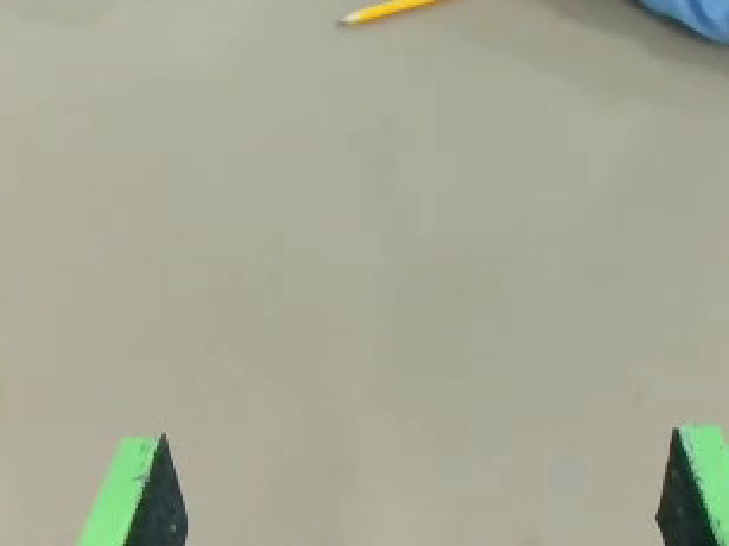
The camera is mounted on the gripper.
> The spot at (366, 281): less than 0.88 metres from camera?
Yep
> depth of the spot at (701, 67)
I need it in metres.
Around 0.554 metres
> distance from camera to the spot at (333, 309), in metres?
Around 0.497 metres
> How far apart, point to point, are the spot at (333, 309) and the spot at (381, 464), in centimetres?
Around 9.3 centimetres
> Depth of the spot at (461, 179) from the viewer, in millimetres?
Around 526 millimetres
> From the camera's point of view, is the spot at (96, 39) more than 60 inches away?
Nope
